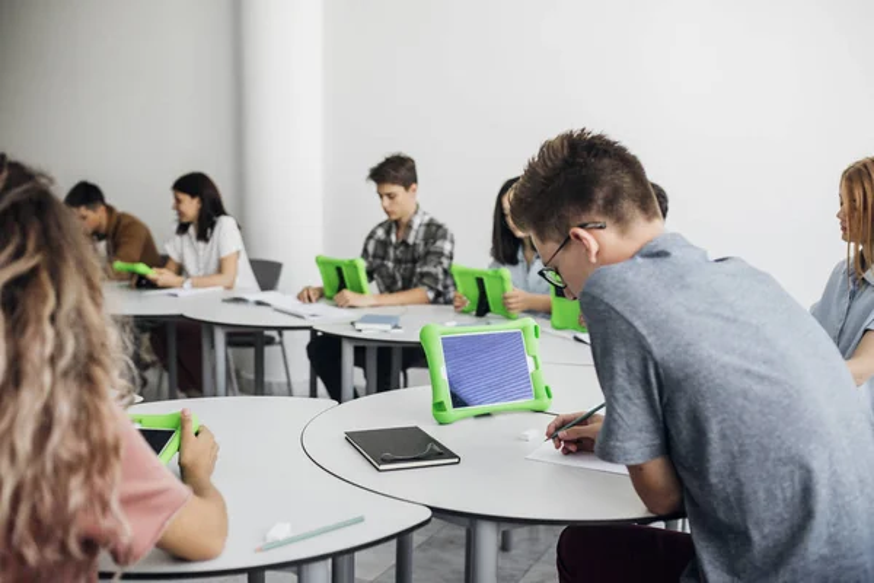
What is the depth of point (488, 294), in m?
3.31
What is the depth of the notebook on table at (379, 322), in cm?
305.5
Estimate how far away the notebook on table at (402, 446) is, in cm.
161.8
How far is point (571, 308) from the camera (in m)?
3.03
